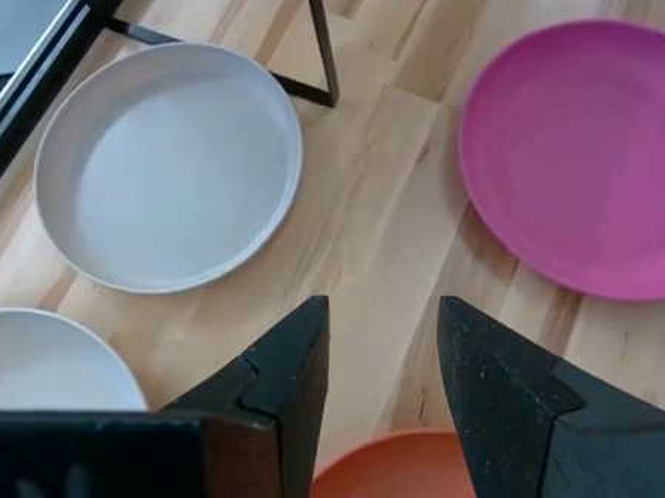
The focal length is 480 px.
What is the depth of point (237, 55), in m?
0.35
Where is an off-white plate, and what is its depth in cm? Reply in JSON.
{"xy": [170, 156], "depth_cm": 35.0}
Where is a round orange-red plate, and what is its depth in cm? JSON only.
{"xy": [408, 466], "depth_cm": 27.0}
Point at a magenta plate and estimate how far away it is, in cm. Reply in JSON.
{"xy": [619, 161], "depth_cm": 32.6}
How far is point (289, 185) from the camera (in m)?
0.33
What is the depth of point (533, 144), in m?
0.33
